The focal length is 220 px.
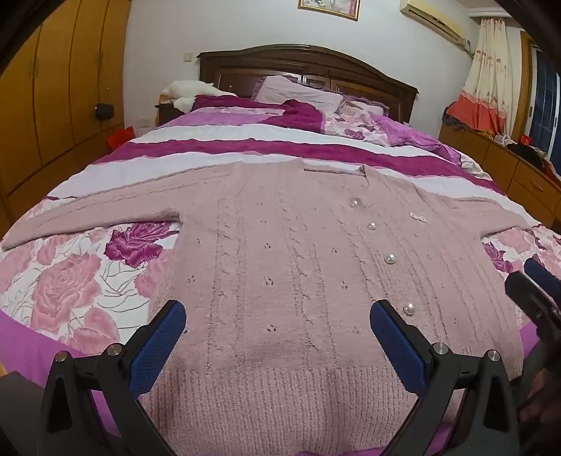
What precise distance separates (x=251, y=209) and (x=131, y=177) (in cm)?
27.0

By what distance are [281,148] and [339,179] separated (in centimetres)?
20.0

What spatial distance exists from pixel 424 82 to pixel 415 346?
101.67 inches

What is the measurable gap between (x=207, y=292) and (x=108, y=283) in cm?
11.7

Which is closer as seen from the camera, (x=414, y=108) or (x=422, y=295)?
(x=422, y=295)

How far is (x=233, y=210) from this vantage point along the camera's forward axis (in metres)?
0.287

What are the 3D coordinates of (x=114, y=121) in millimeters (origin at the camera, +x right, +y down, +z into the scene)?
(-1667, -1108, 1599)

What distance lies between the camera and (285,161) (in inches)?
17.82

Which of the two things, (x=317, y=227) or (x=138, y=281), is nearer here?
(x=138, y=281)

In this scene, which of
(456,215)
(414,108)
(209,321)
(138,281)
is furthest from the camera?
(414,108)

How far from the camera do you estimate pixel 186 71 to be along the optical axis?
1585mm

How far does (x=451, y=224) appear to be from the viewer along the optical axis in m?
0.327

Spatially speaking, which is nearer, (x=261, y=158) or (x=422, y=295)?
(x=422, y=295)

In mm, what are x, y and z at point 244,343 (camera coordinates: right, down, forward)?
(-28, 88, 151)

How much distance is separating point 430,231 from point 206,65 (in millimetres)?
2133

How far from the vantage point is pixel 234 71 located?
5.132ft

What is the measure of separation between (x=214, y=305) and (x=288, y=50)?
2.092 m

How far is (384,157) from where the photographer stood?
612 mm

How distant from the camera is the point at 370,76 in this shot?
5.217 feet

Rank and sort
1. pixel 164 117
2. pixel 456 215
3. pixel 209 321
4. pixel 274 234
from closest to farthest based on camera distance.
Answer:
pixel 209 321
pixel 274 234
pixel 456 215
pixel 164 117

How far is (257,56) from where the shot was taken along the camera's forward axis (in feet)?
4.984

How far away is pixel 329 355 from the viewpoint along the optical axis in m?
0.149

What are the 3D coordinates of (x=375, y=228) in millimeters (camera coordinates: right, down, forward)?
(133, -1, 291)
